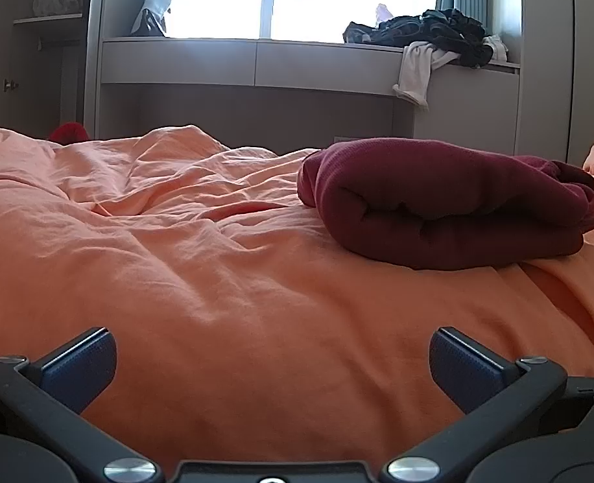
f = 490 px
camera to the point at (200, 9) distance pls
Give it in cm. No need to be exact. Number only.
245
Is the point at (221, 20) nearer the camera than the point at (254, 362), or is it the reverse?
point at (254, 362)
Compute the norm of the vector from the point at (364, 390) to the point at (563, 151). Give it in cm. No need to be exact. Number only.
213
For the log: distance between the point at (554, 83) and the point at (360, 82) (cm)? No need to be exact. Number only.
89
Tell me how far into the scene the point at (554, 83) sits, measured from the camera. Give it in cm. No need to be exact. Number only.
185
